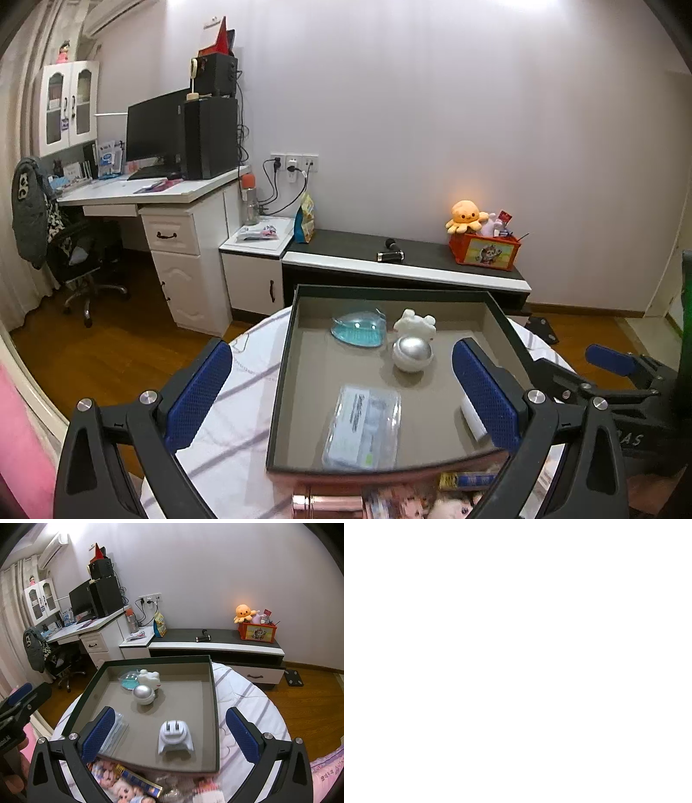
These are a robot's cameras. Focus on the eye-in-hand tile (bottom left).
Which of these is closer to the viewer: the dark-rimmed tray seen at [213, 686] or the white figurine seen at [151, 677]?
The dark-rimmed tray

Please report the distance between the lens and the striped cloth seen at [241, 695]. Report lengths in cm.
24.8cm

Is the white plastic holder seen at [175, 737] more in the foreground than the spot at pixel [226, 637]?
Yep

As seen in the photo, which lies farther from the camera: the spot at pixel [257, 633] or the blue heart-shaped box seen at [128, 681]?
The spot at pixel [257, 633]

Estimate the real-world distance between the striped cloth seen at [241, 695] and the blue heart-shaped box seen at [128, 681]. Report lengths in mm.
264mm

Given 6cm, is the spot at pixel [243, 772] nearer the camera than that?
Nope

